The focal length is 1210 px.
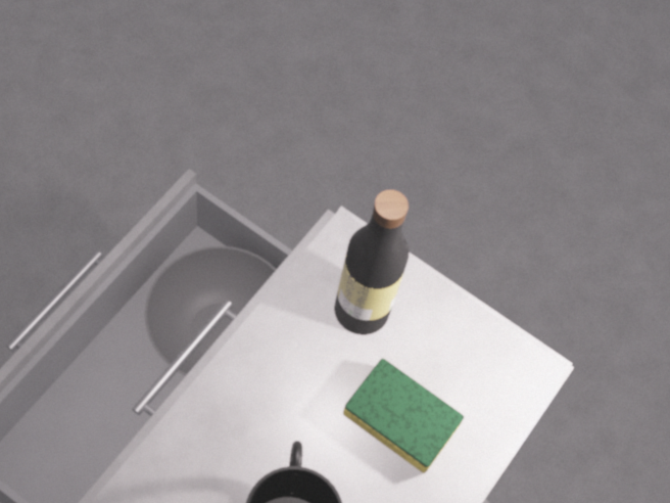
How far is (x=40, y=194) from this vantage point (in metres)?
2.767

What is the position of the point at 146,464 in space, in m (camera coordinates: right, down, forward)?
(-0.185, 0.210, 1.192)

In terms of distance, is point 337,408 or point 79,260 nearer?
point 337,408

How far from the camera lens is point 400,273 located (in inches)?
45.83

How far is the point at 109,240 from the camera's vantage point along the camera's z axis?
2.731 m

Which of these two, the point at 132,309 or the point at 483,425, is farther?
the point at 132,309

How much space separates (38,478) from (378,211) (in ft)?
1.965

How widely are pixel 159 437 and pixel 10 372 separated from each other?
0.250m

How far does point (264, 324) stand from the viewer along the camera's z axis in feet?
4.168

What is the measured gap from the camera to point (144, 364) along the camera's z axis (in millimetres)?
1499

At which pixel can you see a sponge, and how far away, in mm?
(402, 415), 1212 mm

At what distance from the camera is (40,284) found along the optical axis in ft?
8.752

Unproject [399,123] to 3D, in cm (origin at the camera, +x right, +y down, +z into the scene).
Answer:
(15.8, -31.2, 294.7)

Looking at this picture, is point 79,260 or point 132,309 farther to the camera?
point 79,260

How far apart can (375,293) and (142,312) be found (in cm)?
44.9

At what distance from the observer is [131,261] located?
4.783 feet

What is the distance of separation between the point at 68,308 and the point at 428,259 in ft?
4.867

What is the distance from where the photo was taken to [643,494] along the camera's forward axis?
258.2 centimetres

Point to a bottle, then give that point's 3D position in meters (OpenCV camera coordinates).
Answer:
(373, 267), at (0.036, 0.015, 1.143)
